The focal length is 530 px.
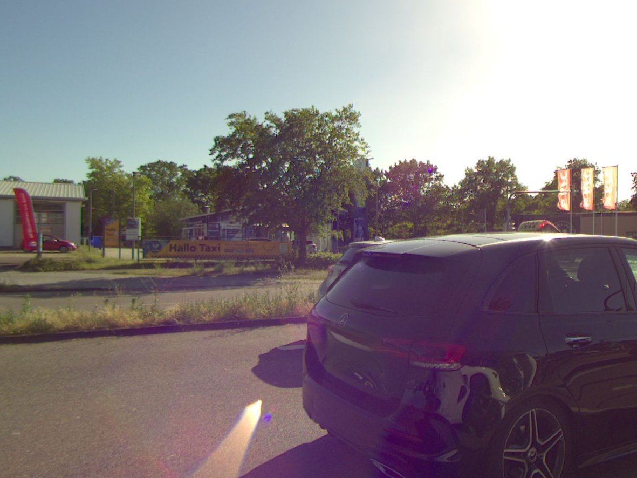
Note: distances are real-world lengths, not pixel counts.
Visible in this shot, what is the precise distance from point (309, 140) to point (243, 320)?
722 inches

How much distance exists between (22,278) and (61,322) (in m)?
15.5

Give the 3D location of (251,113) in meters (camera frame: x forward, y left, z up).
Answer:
(27.27, 3.32, 6.11)

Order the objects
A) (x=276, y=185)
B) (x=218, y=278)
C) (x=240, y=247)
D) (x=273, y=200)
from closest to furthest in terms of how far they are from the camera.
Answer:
(x=218, y=278)
(x=273, y=200)
(x=276, y=185)
(x=240, y=247)

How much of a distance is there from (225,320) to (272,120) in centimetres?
2251

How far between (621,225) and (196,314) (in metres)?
69.7

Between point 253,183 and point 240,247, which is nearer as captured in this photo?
point 253,183

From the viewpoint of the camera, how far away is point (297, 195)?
87.3 feet

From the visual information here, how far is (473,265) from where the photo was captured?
2.80 m

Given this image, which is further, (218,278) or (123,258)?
(123,258)

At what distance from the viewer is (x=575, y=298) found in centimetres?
305

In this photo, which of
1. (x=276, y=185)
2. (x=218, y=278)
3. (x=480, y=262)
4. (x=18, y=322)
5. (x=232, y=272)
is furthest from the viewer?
(x=276, y=185)

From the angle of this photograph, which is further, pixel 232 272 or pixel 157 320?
pixel 232 272

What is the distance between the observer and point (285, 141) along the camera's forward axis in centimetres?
2614

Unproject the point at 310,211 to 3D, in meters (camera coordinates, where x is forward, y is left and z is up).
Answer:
(26.82, 0.34, 1.34)

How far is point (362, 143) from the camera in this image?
1128 inches

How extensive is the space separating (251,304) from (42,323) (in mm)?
3017

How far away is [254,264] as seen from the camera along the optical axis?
26.6 m

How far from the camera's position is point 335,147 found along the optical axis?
27998mm

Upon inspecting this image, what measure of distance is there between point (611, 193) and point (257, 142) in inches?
1487

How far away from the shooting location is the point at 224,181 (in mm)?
26196

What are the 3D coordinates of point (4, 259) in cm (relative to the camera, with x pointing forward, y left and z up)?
(2867, 1560, -99)

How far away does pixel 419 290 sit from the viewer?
2.75 m
